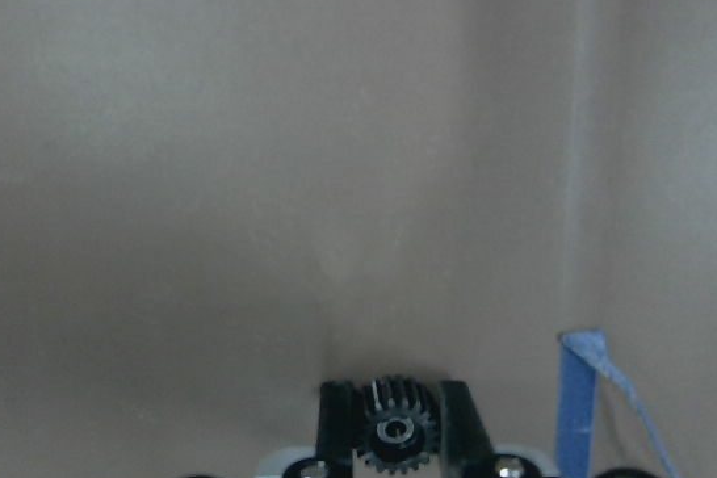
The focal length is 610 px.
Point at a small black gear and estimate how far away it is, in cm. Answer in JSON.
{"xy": [399, 435], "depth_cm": 13.7}
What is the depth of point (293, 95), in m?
0.13
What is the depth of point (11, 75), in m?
0.13
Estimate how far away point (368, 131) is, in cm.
13.5
